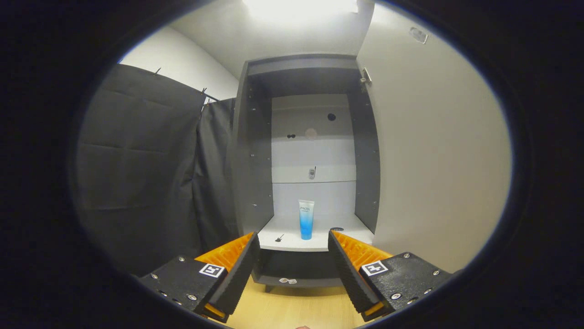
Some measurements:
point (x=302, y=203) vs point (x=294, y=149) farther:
point (x=294, y=149)
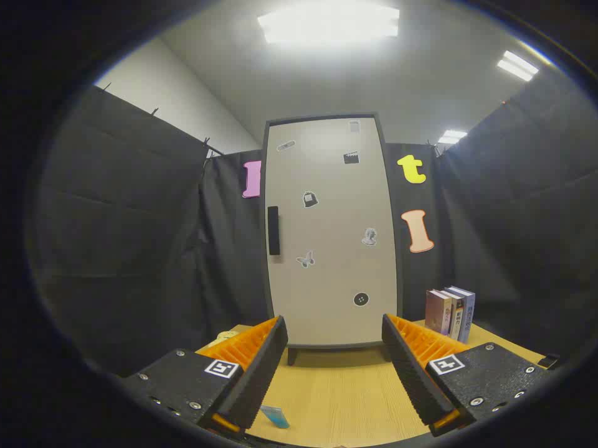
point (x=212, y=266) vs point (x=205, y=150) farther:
point (x=205, y=150)
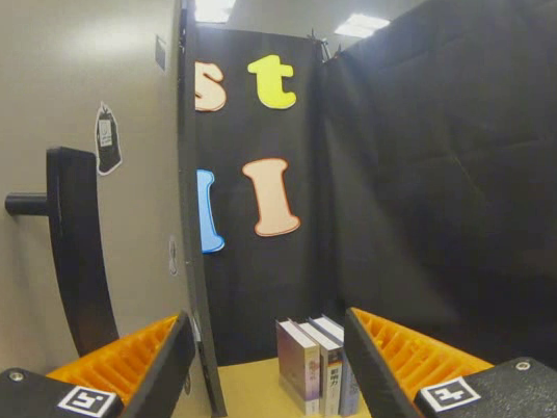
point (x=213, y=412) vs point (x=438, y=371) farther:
point (x=213, y=412)
